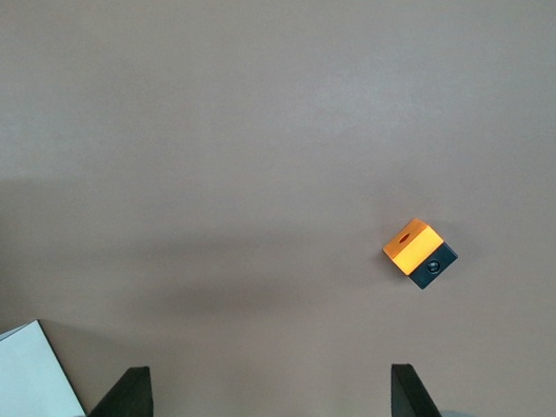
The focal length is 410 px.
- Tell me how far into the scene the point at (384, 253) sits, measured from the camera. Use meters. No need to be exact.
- approx. 0.63 m
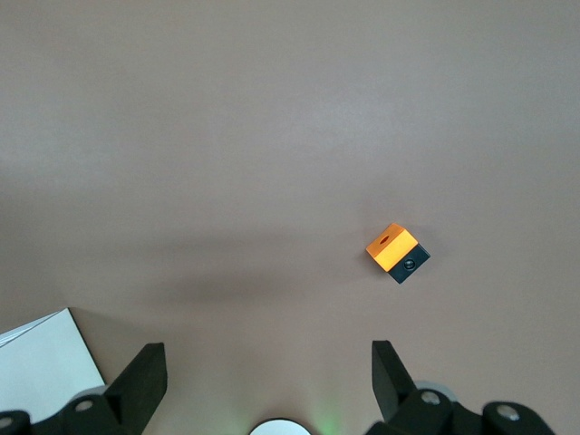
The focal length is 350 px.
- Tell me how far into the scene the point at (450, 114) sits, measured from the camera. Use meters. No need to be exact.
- approx. 0.61 m
